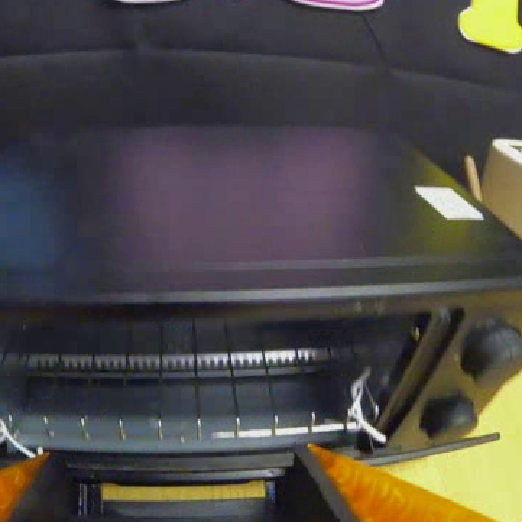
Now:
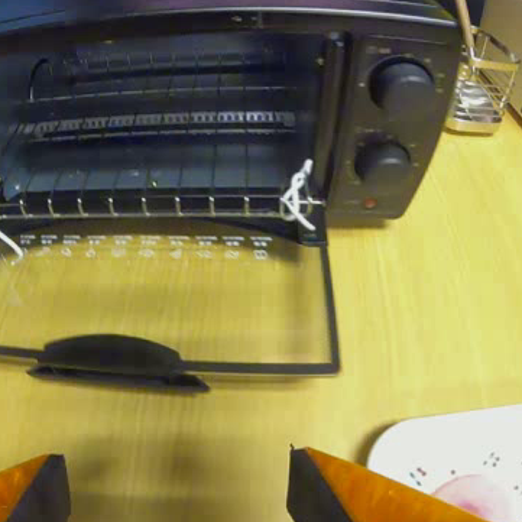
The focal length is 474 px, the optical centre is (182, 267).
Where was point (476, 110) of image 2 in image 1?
hidden
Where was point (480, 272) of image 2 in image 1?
[512, 482]
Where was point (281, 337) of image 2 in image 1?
out of view
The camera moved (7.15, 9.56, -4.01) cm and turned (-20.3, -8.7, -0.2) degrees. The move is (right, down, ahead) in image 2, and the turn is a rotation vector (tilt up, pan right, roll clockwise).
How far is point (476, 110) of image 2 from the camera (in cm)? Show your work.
In image 1: hidden, so can't triangulate
Depth by eye ≈ 40.5 cm
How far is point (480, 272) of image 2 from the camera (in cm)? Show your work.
In image 1: (512, 482)
Lens distortion: too large to triangulate
Depth by eye ≈ 32.4 cm
